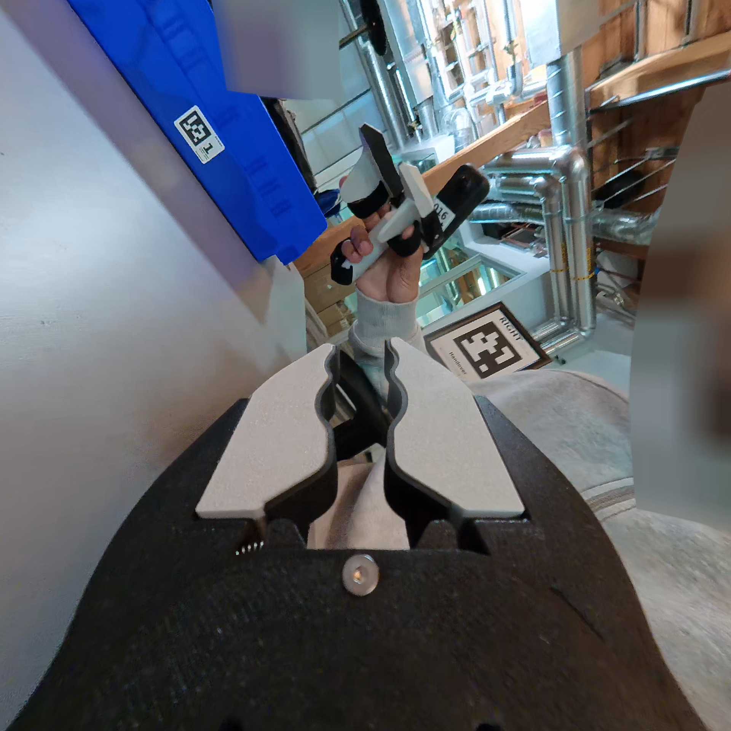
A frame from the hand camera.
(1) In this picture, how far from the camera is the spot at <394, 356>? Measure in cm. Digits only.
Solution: 11.4
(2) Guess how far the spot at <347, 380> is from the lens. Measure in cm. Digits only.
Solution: 42.8
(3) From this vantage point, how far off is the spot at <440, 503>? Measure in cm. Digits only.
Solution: 6.5
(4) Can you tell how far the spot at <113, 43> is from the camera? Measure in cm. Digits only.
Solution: 27.4
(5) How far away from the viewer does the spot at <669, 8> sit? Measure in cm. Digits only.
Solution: 202.1
